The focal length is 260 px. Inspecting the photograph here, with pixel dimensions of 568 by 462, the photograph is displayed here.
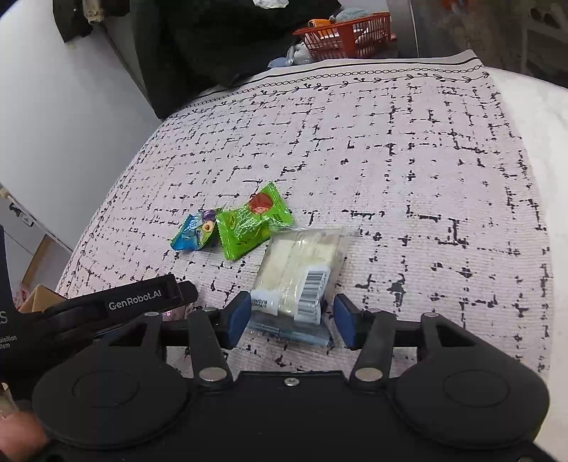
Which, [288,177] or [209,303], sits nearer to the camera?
[209,303]

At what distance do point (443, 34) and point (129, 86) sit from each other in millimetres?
1508

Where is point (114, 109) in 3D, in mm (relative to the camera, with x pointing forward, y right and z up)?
(1089, -964, 678)

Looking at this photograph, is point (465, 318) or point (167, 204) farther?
point (167, 204)

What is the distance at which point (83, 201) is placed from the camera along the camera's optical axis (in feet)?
3.422

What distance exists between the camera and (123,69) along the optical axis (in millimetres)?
1048

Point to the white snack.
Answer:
[302, 270]

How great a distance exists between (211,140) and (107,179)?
3.902 feet

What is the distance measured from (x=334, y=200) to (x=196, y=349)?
17.1 centimetres

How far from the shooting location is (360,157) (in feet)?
0.759

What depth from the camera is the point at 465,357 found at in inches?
2.14

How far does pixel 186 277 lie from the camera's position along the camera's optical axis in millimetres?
235

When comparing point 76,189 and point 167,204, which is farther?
point 76,189

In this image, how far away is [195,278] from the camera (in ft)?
0.756

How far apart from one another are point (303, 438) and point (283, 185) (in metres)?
0.226

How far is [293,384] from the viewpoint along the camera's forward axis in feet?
0.182

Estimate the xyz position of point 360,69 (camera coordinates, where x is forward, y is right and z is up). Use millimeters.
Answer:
(330, 102, 243)

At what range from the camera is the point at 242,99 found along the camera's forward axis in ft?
1.302
